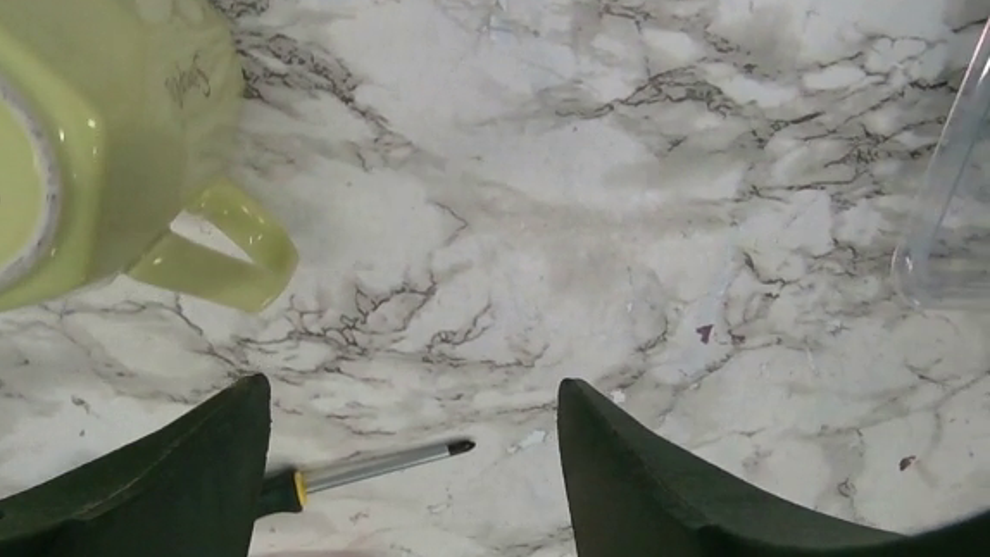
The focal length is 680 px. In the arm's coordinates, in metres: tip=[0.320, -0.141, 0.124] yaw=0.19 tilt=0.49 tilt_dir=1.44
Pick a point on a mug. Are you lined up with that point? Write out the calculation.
Mug: pixel (64, 78)
Where the gripper would land: (375, 238)
Gap right in the picture ~ -0.059 m
Gap up in the picture ~ 0.067 m
Picture right, in the arm's axes = (cos(yaw), sin(yaw)) = (cos(0.19), sin(0.19)) = (0.982, 0.189)
Picture up, in the arm's axes = (-sin(yaw), cos(yaw)) = (-0.189, 0.982)
Move = gap right * picture right + gap up * picture up = -0.059 * (0.982, 0.189) + 0.067 * (-0.189, 0.982) = (-0.071, 0.055) m
Target = tip + move = (0.320, -0.141) + (-0.071, 0.055) = (0.249, -0.086) m
Distance to move = sqrt((-0.071)**2 + 0.055**2) = 0.090 m
Lined up (within 0.02 m)? 0.090 >= 0.02, so no
